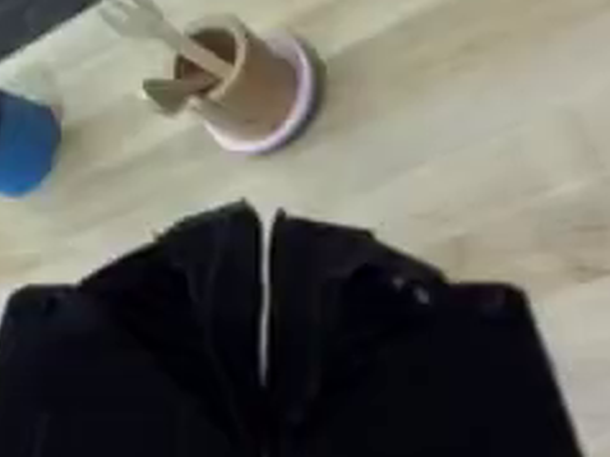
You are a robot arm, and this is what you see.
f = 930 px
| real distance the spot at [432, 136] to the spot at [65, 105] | 30 cm |
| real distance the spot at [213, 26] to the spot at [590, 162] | 22 cm |
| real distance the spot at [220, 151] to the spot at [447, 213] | 16 cm |
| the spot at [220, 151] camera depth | 60 cm |
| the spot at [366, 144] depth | 55 cm |
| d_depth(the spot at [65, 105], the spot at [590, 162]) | 20 cm |
